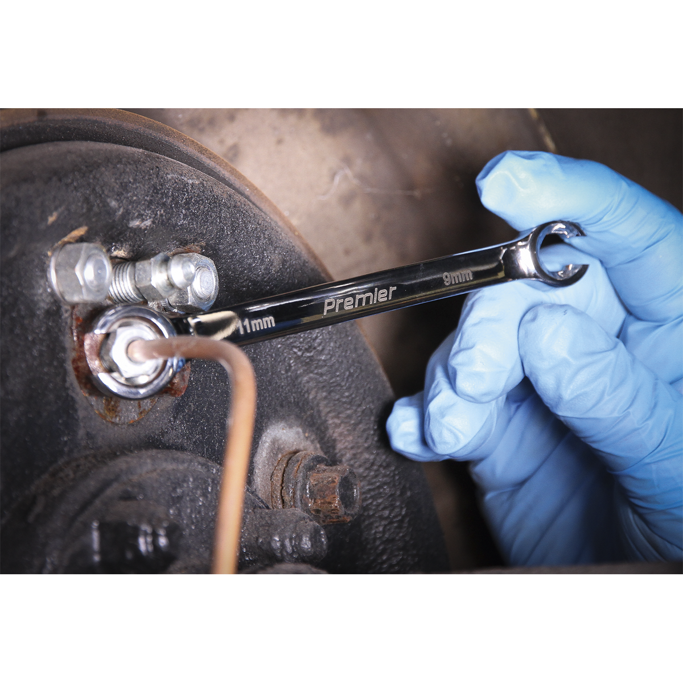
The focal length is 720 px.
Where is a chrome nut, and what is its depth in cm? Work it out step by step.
Pixel: (122, 356)
Edges: (123, 320), (137, 385)
Apparent size = sqrt((137 - 123)^2 + (385 - 320)^2) = 66 px
Real size: about 1.4 cm
Distance from the camera = focal length * real size / apparent size = 720 * 1.4 / 66 = 15.3 cm
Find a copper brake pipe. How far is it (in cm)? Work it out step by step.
Pixel: (232, 438)
Edges: (204, 338), (236, 571)
Apparent size = sqrt((236 - 204)^2 + (571 - 338)^2) = 235 px
Real size: about 4.5 cm
Distance from the camera = focal length * real size / apparent size = 720 * 4.5 / 235 = 13.8 cm
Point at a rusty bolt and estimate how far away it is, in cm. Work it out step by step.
Pixel: (315, 488)
Edges: (273, 470), (359, 505)
Apparent size = sqrt((359 - 273)^2 + (505 - 470)^2) = 93 px
Real size: about 2.6 cm
Distance from the camera = focal length * real size / apparent size = 720 * 2.6 / 93 = 20.1 cm
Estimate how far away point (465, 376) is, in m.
0.213
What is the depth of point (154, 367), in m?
0.160
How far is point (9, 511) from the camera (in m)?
0.134
